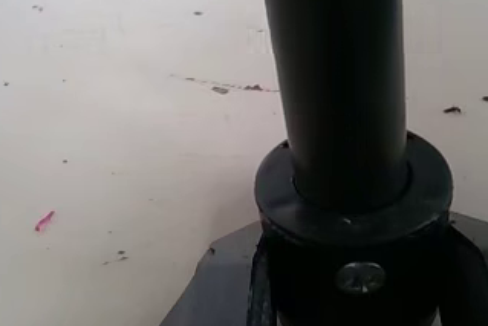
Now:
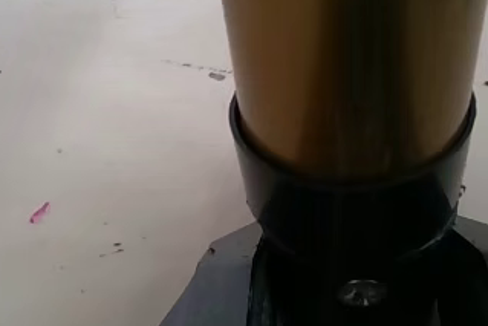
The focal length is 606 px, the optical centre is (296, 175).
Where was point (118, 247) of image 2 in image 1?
[122, 255]
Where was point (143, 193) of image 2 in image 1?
[147, 202]
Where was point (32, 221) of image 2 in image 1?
[38, 229]
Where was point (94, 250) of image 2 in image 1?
[98, 257]
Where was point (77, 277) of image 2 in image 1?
[81, 284]
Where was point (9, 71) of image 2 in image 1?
[16, 83]
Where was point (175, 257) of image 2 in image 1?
[178, 265]
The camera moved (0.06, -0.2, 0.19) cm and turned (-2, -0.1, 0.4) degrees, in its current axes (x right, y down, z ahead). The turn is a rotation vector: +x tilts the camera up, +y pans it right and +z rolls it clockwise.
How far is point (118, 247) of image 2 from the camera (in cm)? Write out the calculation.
Same point in image 1: (122, 255)
Lens distortion: small
Corrected for the turn = (122, 255) rotated by (2, 0.1, -0.4) degrees = (124, 235)
Disparity in y = 235 - 247 = -12 px
Pixels from centre = 235 - 175 = 60 px
Depth = (focal length * move down - pixels from centre * move ahead) / disparity = (606 * (-0.2) - 60 * 0.19) / (-12) = (-121.2 - 11.4) / (-12) = -132.6 / (-12) = 11.0 cm
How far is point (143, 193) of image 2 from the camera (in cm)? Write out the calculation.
Same point in image 1: (147, 202)
Lens distortion: small
Corrected for the turn = (147, 202) rotated by (2, 0.1, -0.4) degrees = (148, 182)
Disparity in y = 182 - 193 = -11 px
Pixels from centre = 182 - 175 = 7 px
Depth = (focal length * move down - pixels from centre * move ahead) / disparity = (606 * (-0.2) - 7 * 0.19) / (-11) = (-121.2 - 1.33) / (-11) = -122.53 / (-11) = 11.1 cm
